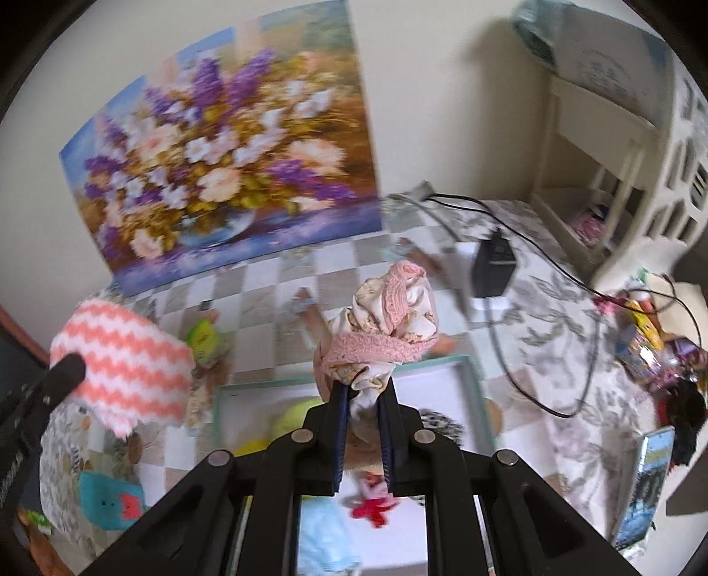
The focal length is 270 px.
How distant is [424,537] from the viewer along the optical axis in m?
0.194

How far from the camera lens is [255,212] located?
39.2 centimetres

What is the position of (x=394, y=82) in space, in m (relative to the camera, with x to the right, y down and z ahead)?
(0.056, -0.362, 0.314)

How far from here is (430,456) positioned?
7.0cm

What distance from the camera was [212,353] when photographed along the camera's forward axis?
32.5cm

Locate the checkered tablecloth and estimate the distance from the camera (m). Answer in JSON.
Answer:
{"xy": [266, 284], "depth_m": 0.403}

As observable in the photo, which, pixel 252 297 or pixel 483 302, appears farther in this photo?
pixel 252 297

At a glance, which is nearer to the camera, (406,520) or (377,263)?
(406,520)

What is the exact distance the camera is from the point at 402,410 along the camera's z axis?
96mm

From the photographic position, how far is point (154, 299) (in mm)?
438

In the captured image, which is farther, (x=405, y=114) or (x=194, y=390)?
(x=405, y=114)

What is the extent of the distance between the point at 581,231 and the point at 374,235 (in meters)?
0.461

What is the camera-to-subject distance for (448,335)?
320 millimetres

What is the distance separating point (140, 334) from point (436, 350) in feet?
0.957

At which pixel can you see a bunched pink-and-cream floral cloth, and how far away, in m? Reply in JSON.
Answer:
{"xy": [385, 319], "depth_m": 0.117}

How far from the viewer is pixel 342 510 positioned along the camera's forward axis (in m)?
0.222

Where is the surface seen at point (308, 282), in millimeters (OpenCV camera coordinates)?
(-74, -42, 390)

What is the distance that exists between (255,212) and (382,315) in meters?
0.363
